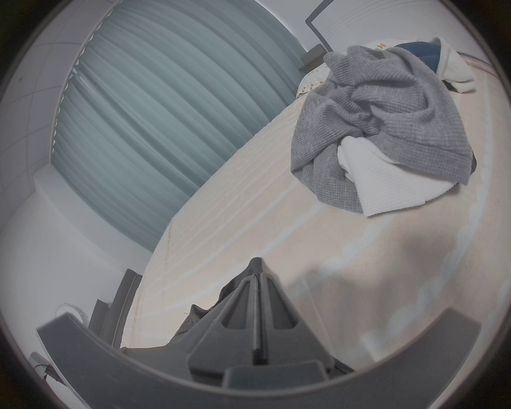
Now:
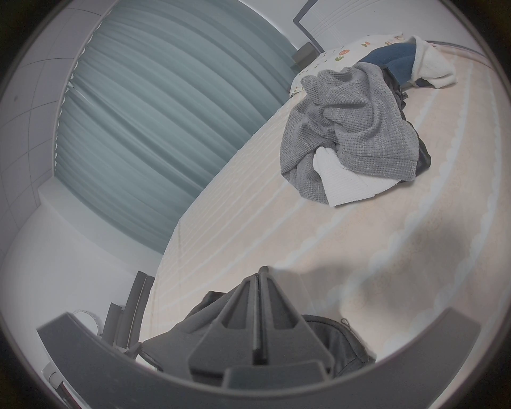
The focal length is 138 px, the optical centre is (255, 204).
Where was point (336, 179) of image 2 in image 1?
[375, 178]
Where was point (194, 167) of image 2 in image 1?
[192, 164]
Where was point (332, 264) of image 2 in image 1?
[367, 298]
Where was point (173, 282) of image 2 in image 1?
[158, 288]
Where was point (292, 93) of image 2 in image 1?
[299, 93]
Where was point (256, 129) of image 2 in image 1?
[259, 128]
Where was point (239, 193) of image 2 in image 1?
[236, 193]
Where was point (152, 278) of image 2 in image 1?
[141, 277]
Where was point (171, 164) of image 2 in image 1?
[168, 160]
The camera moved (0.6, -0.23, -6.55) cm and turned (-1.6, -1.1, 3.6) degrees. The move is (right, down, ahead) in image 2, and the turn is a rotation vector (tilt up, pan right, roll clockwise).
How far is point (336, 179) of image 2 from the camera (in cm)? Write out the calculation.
Same point in image 1: (375, 178)
Lens distortion: too large to triangulate
Estimated depth: about 16.5 cm
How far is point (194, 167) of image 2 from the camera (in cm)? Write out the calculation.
Same point in image 1: (192, 164)
Lens distortion: small
With the camera's turn undone = (192, 164) rotated by (1.6, 1.1, -3.6) degrees = (192, 164)
Parallax in y = 164 - 167 = -3 px, too small to triangulate
Estimated depth: about 134.2 cm
